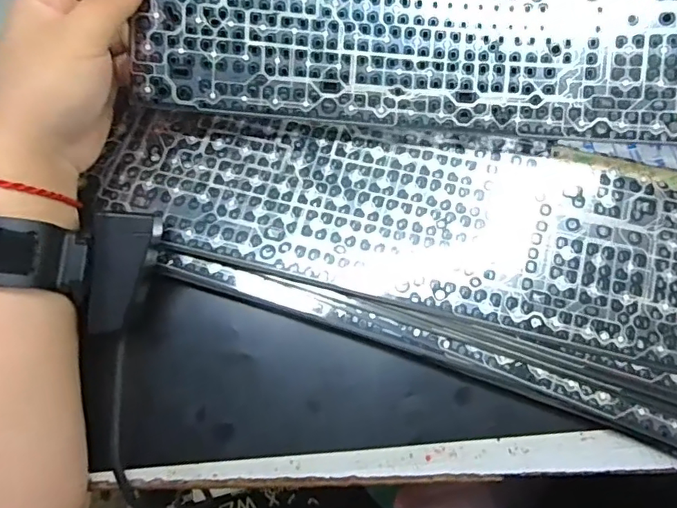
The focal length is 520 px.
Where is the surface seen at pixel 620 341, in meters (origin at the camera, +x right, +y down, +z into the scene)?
(0.166, 0.051, 0.291)

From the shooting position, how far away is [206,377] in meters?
0.355

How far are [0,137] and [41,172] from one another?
2.5 cm

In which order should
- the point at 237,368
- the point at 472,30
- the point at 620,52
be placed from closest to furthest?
the point at 620,52, the point at 472,30, the point at 237,368

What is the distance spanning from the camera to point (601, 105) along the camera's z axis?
286 millimetres

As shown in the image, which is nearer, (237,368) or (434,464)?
(434,464)

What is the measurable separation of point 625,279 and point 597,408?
7.7 cm

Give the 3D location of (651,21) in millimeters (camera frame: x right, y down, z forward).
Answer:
(182, -135, 270)

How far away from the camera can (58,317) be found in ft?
1.069

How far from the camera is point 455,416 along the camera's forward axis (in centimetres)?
31.7

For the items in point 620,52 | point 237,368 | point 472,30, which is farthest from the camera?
point 237,368

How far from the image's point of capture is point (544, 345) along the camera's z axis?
29.9cm

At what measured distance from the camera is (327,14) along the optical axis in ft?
1.052

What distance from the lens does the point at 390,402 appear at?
1.064ft

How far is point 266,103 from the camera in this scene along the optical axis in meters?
0.336

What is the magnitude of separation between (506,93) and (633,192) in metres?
0.102

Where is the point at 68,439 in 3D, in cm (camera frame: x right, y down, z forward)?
(-14.5, 10.1, 32.9)

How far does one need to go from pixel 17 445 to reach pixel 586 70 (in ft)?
1.204

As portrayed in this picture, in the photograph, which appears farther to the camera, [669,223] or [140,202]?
[140,202]

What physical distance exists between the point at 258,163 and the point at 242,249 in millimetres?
60

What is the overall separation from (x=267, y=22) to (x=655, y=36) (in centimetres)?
23.4

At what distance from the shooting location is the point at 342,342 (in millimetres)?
331

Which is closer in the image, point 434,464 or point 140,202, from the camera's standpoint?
point 434,464
